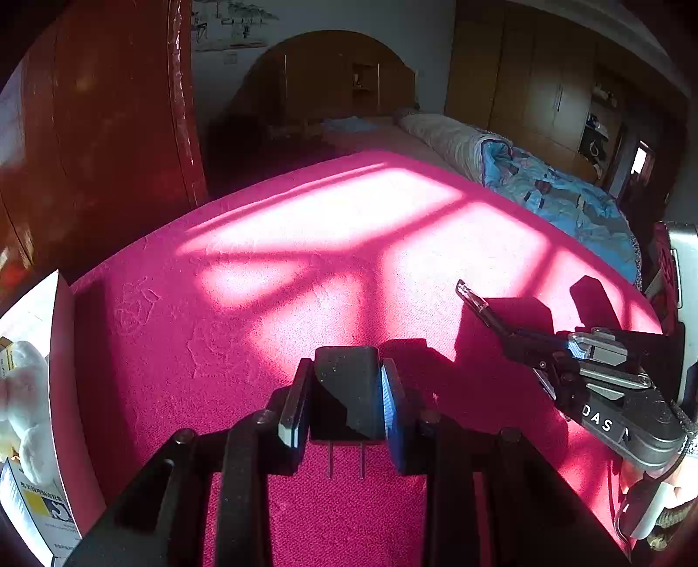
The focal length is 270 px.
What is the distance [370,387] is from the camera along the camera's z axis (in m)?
0.10

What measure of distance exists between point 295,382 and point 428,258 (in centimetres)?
18.5

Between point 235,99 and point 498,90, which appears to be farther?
point 498,90

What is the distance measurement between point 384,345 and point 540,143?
11.633 ft

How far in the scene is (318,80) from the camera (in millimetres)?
1346

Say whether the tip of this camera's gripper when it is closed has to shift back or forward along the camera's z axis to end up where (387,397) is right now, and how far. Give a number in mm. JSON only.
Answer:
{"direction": "back", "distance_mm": 35}

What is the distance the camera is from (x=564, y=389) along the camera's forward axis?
0.306 ft

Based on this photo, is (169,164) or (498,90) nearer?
(169,164)

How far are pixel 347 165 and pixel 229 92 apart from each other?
1.41 m

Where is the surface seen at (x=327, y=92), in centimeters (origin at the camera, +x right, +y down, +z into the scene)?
(-12.6, -137.6, 144.6)

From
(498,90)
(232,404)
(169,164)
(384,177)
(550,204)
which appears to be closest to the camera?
(232,404)

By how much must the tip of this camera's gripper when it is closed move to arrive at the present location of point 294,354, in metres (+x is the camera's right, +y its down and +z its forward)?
(-0.033, 0.003, 0.037)

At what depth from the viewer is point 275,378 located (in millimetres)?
155

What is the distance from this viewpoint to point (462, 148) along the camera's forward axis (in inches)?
38.16

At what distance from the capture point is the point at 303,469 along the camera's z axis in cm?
11.8

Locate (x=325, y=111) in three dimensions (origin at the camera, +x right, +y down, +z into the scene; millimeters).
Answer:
(-143, -1244, 1509)

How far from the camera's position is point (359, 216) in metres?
0.28

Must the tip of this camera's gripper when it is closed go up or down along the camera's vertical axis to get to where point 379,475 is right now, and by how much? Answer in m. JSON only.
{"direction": "down", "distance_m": 0.060}

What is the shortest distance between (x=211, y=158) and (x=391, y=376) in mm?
1532

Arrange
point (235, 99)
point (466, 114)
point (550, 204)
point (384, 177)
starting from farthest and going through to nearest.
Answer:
1. point (466, 114)
2. point (235, 99)
3. point (550, 204)
4. point (384, 177)

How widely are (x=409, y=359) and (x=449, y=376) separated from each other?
0.03 metres

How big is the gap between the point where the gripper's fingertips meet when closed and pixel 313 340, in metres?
0.05

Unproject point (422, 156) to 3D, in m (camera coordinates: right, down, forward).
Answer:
(0.388, -0.703, 1.195)

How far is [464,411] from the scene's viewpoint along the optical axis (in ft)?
0.47

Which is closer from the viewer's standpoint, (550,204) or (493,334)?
(493,334)

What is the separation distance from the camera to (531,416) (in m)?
0.14

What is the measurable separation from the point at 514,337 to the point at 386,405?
12.1 cm
